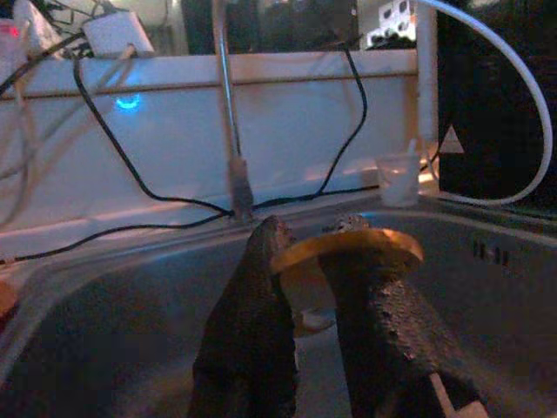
Is the thin orange-gold disc more than 5 inches from where the picture was taken?
No.
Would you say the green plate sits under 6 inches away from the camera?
No green plate in view.
